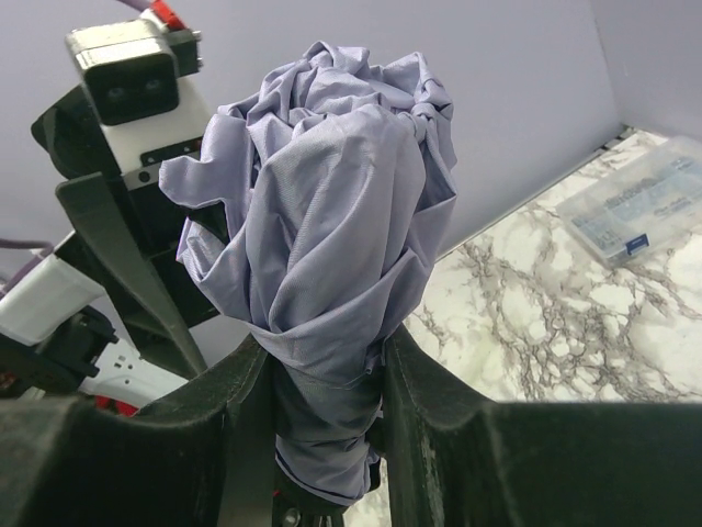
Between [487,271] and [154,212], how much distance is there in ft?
1.944

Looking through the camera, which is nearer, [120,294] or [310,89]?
[310,89]

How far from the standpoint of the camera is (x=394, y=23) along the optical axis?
2.112ft

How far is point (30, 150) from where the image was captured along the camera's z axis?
1.853 feet

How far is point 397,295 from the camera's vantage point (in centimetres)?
11.0

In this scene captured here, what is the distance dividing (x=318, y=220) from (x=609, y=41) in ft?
2.683

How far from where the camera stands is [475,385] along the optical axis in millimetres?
591

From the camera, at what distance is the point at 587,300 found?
58.1cm

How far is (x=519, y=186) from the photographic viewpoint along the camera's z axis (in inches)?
32.48

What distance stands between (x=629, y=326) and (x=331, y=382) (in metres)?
0.558

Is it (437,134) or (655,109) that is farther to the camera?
(655,109)

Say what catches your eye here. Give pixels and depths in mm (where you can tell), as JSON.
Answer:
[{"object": "fabric", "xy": [329, 219], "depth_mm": 93}, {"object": "clear plastic box", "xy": [642, 203]}]

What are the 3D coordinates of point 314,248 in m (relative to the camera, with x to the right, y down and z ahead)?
(-0.009, -0.004, 0.093)

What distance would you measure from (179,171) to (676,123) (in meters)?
0.814

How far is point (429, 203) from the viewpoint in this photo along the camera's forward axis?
0.115m

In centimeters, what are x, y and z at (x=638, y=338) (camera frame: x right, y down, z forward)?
(34.0, 8.7, 50.8)

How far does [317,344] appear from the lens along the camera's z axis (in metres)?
0.099

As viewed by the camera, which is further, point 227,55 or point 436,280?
point 436,280
